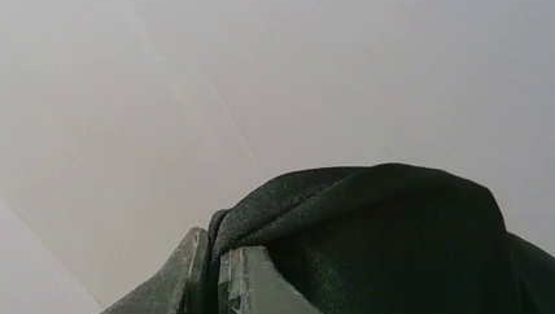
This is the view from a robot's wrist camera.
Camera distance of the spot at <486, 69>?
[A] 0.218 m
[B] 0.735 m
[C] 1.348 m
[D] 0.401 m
D
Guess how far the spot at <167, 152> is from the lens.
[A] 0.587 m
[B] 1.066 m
A
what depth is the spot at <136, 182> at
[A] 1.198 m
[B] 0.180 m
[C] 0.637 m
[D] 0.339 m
C
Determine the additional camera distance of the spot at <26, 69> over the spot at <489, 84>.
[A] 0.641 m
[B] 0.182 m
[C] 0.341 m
B
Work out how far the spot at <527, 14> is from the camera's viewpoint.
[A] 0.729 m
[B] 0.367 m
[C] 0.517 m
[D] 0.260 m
B
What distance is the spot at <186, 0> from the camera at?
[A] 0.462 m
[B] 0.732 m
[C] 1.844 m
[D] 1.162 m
A
